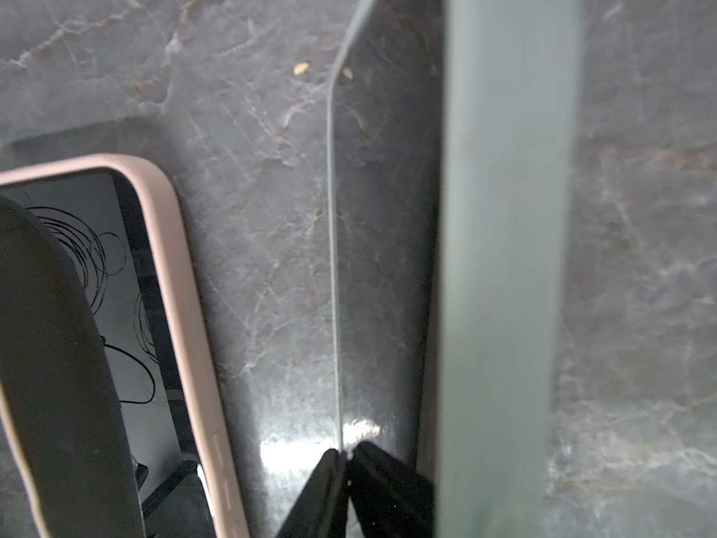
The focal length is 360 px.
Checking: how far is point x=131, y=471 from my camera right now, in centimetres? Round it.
~13 centimetres
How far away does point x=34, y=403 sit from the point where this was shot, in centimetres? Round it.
~13 centimetres
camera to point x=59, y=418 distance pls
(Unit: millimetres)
~132 millimetres
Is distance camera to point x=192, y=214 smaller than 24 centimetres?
yes
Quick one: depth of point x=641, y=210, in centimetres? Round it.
~8 centimetres
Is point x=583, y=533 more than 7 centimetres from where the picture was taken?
yes
